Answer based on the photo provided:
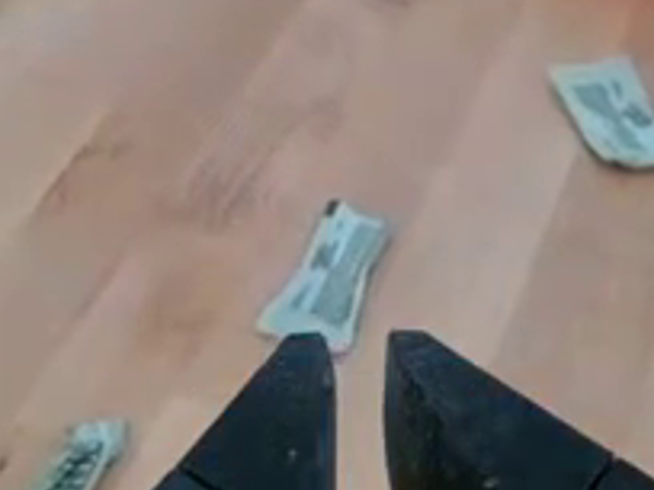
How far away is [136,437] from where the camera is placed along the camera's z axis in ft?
1.125

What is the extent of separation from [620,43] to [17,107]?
26.1cm

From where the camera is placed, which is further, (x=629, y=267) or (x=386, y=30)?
(x=386, y=30)

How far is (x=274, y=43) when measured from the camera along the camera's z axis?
46.0 centimetres

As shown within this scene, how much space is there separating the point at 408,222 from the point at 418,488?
302mm

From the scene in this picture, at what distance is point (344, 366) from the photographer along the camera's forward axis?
35.6cm

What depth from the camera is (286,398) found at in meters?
0.088

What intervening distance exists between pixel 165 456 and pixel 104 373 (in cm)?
4.0

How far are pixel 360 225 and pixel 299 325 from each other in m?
0.047

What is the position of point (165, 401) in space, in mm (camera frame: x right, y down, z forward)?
(-55, 52, 350)

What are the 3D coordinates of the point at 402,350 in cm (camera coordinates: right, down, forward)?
(0.7, 1.0, 10.3)

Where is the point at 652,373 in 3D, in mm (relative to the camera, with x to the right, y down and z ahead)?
(105, 41, 350)

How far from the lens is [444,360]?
10.0 cm

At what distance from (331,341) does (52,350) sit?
98 millimetres

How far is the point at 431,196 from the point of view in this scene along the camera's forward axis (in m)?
0.400

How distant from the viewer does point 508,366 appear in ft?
1.160

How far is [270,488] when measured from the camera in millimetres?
72

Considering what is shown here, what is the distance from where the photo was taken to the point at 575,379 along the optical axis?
1.145ft

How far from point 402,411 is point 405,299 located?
0.276 metres
